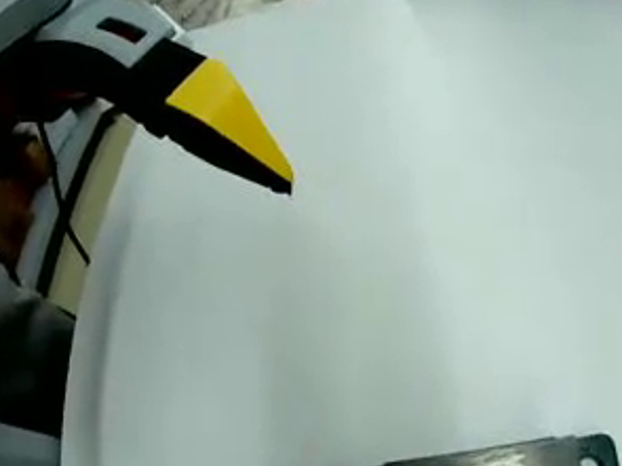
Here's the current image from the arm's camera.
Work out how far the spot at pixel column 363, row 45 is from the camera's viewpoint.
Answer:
It's roughly 387 millimeters from the lens.
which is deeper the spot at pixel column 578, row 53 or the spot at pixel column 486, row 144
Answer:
Probably the spot at pixel column 578, row 53.
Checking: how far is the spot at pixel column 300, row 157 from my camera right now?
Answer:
The depth is 314 millimeters.
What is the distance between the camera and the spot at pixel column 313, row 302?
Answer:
It's about 243 millimeters away.
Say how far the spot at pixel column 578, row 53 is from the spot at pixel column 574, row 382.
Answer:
About 295 millimeters.
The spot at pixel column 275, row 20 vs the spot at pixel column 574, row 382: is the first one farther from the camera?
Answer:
yep
